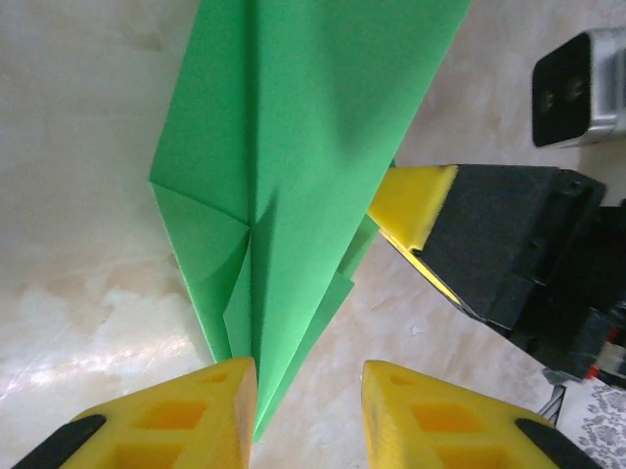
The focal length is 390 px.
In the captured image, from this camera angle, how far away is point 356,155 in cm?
11.1

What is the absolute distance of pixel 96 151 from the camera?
11.1 cm

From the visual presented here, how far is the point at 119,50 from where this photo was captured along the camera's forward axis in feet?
0.356

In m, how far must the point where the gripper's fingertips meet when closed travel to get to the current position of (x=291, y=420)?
0.118

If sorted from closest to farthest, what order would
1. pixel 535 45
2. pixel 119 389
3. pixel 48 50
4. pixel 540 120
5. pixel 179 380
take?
pixel 179 380
pixel 48 50
pixel 119 389
pixel 540 120
pixel 535 45

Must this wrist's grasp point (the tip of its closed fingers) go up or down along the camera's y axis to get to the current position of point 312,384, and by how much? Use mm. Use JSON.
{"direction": "down", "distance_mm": 42}

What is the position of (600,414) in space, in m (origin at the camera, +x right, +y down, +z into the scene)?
(0.467, 0.282, 0.606)

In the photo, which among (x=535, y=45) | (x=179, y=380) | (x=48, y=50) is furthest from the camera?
(x=535, y=45)

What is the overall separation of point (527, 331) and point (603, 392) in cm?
63.9

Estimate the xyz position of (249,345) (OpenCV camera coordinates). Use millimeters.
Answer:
(-21, 40, 143)

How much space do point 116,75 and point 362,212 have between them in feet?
0.267

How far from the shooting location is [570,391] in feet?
2.087

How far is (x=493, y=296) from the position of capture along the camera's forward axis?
5.42 inches

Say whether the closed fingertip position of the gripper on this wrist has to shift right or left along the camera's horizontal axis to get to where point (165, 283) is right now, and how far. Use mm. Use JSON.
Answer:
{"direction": "left", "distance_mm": 50}

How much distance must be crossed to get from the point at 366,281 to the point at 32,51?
0.551ft

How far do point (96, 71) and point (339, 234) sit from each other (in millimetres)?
84

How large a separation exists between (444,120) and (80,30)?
18.6 centimetres

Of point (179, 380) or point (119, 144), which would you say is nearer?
point (179, 380)

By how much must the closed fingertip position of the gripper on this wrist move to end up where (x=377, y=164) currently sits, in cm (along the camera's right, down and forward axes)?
(1.9, -5.5, 1.6)

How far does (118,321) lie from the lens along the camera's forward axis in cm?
12.6

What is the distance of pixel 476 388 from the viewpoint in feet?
1.183

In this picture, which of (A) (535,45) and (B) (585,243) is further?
(A) (535,45)

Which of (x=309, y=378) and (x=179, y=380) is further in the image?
(x=309, y=378)

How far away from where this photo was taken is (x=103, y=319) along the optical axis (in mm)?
123

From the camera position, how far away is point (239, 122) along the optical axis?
0.409 ft

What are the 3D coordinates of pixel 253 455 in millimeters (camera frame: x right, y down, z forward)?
(-25, 105, 183)

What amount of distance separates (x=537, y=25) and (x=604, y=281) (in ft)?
0.768
